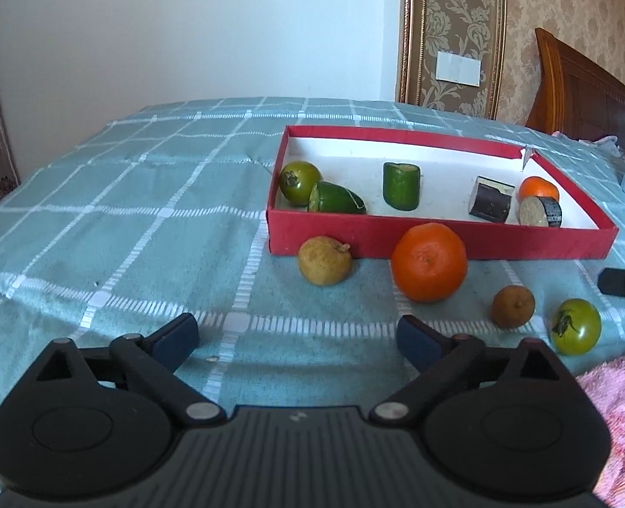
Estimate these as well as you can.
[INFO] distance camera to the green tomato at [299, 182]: 23.1cm.
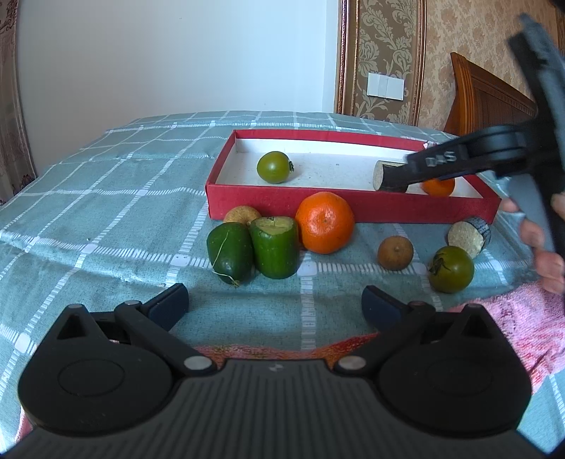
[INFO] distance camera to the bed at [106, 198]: 25.9cm.
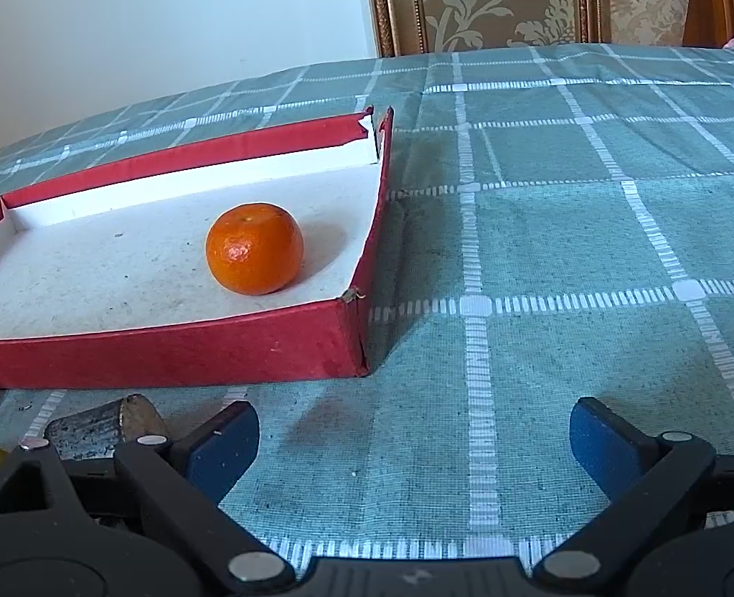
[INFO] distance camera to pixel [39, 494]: 7.9cm.
